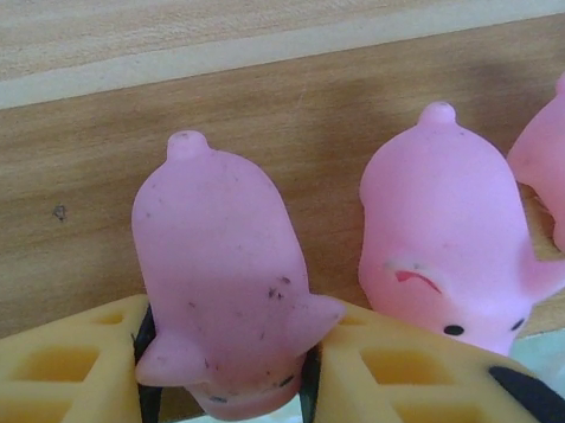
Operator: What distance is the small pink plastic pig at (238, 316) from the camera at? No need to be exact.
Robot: I'd say 7 centimeters.
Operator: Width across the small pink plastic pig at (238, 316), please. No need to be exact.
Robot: I'd put it at 4 centimeters.
